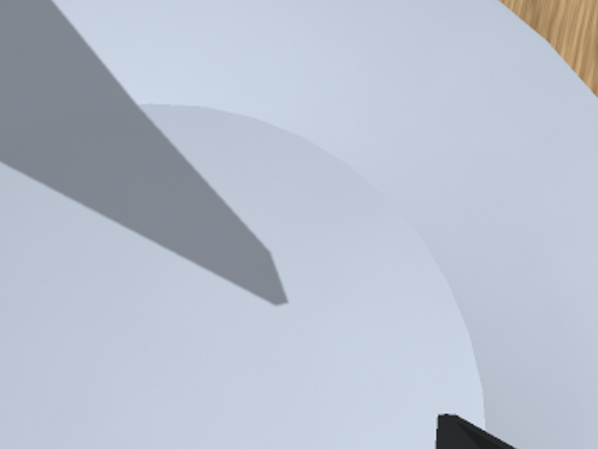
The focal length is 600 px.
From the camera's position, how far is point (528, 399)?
5.68 inches

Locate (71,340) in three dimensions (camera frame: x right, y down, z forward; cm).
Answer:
(-4.8, 2.5, 12.5)

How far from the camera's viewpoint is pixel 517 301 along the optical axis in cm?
14.7

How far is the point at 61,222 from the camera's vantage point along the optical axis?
5.05 inches

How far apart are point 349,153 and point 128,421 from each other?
79 millimetres

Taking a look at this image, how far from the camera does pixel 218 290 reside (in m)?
0.134

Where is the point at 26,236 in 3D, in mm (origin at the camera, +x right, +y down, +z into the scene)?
(-59, 3, 126)

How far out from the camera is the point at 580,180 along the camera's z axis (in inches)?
5.85

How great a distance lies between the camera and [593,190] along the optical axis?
0.149 meters

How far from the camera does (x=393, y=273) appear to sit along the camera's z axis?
0.145m

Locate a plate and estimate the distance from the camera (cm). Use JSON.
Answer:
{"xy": [184, 249], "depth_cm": 13.4}

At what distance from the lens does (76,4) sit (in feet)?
0.426
